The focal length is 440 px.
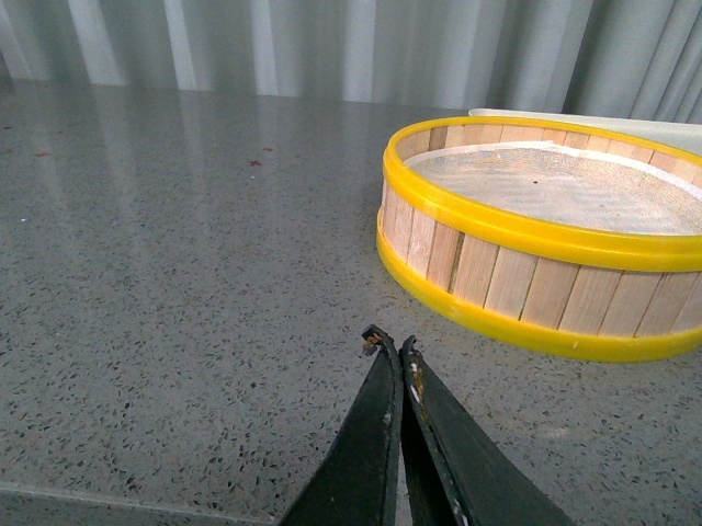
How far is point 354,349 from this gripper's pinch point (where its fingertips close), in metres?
0.114

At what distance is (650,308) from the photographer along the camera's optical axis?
19.9 cm

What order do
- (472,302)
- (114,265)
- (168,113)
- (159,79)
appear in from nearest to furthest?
(472,302) < (114,265) < (168,113) < (159,79)

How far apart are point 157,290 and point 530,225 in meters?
0.199

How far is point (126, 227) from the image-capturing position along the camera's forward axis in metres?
0.313

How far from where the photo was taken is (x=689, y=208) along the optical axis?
0.296 m

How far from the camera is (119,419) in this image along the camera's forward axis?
6.79 inches

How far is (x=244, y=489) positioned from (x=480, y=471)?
0.114 meters

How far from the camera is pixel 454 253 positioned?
8.68 inches

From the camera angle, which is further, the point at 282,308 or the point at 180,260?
the point at 180,260

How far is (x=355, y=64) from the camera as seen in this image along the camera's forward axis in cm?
70.3

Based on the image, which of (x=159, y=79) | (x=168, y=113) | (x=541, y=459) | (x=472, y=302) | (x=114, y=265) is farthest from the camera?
(x=159, y=79)

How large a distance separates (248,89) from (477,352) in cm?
69.4

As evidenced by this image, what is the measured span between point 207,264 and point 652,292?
0.238 meters

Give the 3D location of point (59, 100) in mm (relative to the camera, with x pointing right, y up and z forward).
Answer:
(-456, 265, 679)

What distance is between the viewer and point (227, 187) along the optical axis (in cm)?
38.5

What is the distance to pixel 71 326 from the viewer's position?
21.8 cm

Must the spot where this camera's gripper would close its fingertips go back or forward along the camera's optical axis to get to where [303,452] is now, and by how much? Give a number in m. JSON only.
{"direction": "forward", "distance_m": 0.062}

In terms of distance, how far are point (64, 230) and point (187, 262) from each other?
0.104 meters

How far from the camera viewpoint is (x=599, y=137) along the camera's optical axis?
1.151 ft

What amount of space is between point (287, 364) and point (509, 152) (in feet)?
0.918

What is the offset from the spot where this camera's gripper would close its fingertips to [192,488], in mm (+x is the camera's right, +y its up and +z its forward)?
(-64, -55, 49)

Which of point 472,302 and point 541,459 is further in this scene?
point 472,302

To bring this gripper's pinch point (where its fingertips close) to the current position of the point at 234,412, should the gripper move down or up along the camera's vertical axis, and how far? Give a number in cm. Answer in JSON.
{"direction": "down", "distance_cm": 3.7}

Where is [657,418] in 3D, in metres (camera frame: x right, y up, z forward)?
(0.132, -0.064, 0.186)

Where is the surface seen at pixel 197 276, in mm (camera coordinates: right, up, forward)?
(-92, -4, 262)

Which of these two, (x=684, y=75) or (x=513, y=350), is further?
(x=684, y=75)
